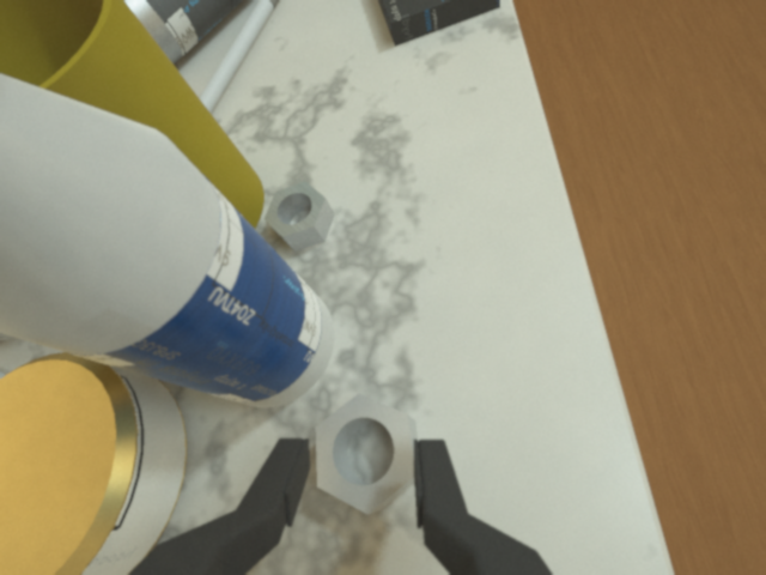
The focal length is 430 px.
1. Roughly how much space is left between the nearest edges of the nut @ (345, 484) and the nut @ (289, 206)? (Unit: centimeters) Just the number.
7.5
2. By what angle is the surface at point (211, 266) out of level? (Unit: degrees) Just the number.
89
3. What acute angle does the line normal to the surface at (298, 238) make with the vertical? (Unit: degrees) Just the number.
89
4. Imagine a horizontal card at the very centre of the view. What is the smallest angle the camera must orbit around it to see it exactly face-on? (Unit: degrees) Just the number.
27
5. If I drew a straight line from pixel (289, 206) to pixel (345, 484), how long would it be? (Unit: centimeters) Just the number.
12.2
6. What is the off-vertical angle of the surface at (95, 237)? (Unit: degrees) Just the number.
26
